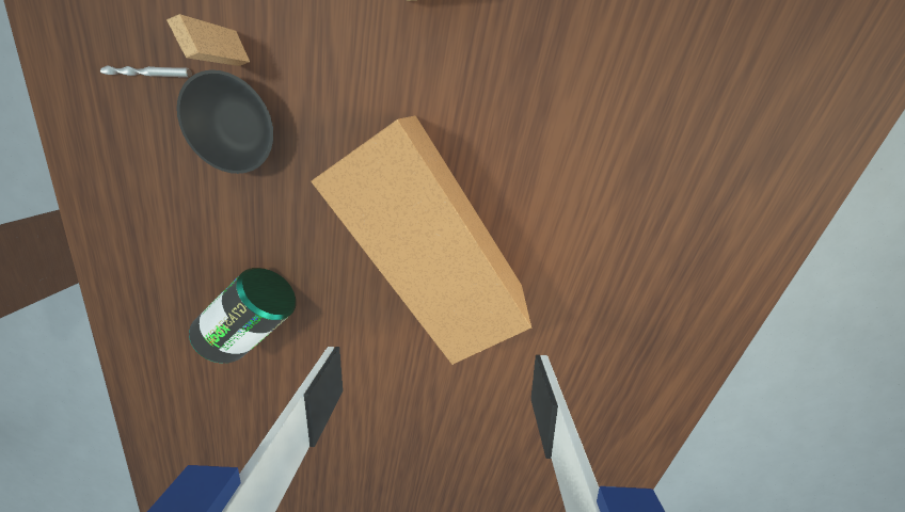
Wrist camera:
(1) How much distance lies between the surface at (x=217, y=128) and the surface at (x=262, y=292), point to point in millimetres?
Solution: 186 millimetres
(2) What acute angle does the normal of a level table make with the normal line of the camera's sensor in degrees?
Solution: 24°
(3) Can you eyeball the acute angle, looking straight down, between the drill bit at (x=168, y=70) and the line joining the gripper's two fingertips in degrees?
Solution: 1°
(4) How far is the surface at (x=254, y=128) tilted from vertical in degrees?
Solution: 90°
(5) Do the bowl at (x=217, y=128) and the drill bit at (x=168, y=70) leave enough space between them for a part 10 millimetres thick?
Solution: yes
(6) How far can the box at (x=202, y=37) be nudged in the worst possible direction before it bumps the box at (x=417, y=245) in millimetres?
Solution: 133 millimetres
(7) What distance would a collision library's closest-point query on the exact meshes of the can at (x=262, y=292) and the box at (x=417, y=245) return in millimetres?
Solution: 154 millimetres
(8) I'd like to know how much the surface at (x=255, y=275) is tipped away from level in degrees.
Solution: 90°
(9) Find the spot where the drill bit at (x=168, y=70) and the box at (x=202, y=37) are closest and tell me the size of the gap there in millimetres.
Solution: 51 millimetres
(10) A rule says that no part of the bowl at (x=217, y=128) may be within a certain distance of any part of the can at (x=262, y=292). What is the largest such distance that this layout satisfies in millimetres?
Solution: 112 millimetres
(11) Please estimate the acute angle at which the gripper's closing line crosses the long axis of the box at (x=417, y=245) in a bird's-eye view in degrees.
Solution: 56°
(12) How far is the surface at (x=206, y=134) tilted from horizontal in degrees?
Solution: 47°
